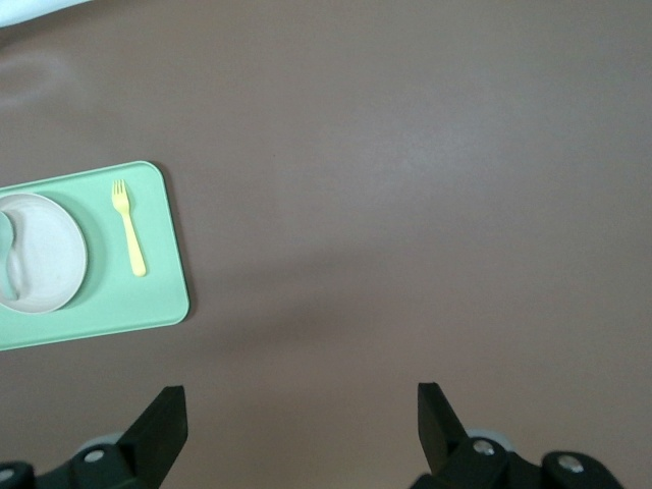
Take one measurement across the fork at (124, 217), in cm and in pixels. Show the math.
Physical span ~ 15.8 cm
Edge pixels: (115, 180), (139, 276)
Span in pixels = sqrt((139 - 115)**2 + (276 - 180)**2) = 99 px
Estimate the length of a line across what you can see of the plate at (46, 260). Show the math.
Physical span ~ 19.2 cm
Edge pixels: (43, 197), (43, 313)
Span in pixels = 313 - 197 = 116 px
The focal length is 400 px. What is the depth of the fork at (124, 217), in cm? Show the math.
Distance from the camera = focal length * physical span / span in pixels = 400 * 15.8 / 99 = 63.8 cm
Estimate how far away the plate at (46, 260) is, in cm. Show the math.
Distance from the camera = focal length * physical span / span in pixels = 400 * 19.2 / 116 = 66.2 cm
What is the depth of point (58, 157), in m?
0.632
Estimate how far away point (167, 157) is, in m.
0.616
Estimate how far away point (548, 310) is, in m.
0.593
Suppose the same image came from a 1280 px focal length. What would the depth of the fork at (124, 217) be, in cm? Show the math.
Distance from the camera = focal length * physical span / span in pixels = 1280 * 15.8 / 99 = 204.3 cm
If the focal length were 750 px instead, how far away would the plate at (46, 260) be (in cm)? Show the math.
Distance from the camera = focal length * physical span / span in pixels = 750 * 19.2 / 116 = 124.1 cm
